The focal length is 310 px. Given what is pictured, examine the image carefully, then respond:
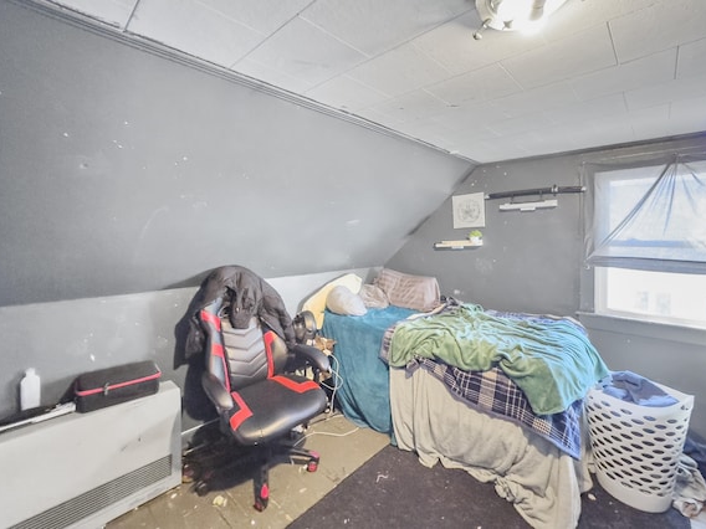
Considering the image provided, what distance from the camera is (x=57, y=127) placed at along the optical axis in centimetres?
124

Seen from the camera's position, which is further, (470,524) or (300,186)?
(300,186)

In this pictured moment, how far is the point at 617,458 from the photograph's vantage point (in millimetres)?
1684

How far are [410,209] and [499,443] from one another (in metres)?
2.23

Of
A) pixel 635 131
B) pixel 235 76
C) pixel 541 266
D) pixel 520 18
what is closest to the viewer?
pixel 520 18

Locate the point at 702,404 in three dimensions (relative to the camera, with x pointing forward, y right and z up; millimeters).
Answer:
(2109, 2515, -1004)

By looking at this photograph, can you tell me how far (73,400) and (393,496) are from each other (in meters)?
1.89

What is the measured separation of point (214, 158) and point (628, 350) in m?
3.33

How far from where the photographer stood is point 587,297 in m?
2.60

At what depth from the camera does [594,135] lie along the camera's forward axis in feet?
7.19

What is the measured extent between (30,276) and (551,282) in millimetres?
3679

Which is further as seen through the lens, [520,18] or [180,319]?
[180,319]

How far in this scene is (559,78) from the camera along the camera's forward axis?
1394 millimetres

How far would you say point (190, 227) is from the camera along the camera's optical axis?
1939mm

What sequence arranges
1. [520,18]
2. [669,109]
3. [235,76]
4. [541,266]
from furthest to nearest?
1. [541,266]
2. [669,109]
3. [235,76]
4. [520,18]

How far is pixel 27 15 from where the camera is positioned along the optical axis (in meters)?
0.98

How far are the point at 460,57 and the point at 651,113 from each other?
4.82 ft

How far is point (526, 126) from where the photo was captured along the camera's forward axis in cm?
201

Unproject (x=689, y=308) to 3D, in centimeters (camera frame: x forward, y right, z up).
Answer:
(221, 253, -33)

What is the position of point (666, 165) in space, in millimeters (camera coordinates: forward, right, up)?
(2209, 2352, 739)

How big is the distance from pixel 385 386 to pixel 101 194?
207cm

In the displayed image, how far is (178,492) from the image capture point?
1.86m
